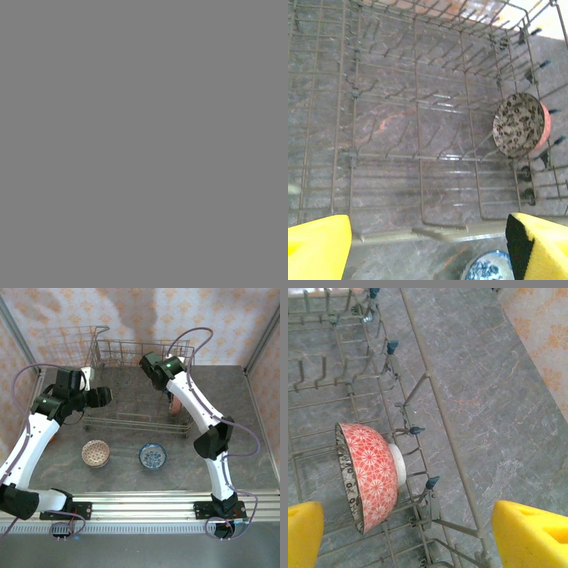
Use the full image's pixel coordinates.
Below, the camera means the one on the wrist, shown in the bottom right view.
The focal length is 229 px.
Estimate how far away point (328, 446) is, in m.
0.32
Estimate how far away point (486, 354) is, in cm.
45.3
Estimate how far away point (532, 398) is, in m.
0.45
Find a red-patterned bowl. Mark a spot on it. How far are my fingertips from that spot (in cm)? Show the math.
Where the fingertips would meet: pixel (407, 511), depth ≈ 9.3 cm
Red-patterned bowl: pixel (371, 475), depth ≈ 19.4 cm
Forward = object depth − fingertip depth = 19.4 − 9.3 = 10.1 cm
Right of the fingertips ≈ -3.1 cm
Down from the fingertips ≈ 0.6 cm
Distance = √(forward² + right² + down²) = √(10.1² + (-3.1)² + 0.6²) = 10.6 cm
